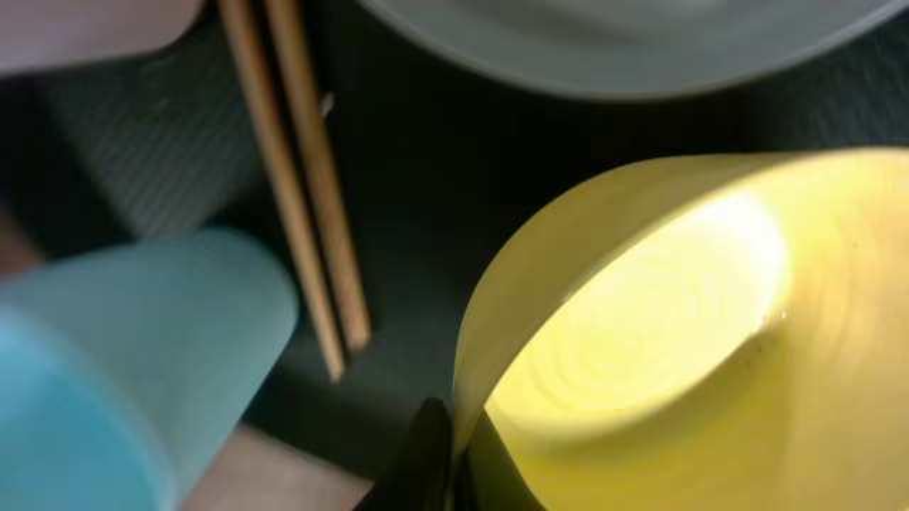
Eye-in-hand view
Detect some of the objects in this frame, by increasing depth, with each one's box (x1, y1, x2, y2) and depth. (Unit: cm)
light blue cup: [0, 230, 297, 511]; 10.1 cm
gray plate: [362, 0, 909, 99]; 12.4 cm
wooden chopstick: [266, 0, 371, 349]; 14.3 cm
wooden chopstick: [219, 0, 345, 382]; 14.3 cm

